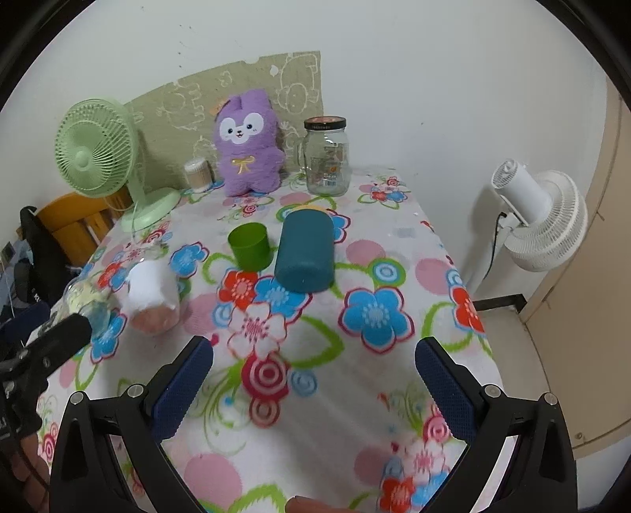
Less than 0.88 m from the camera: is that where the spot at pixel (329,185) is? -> yep
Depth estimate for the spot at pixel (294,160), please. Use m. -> 0.526
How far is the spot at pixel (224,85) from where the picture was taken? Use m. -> 0.386
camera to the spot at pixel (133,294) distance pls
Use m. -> 0.214
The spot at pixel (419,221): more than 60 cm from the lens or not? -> nope
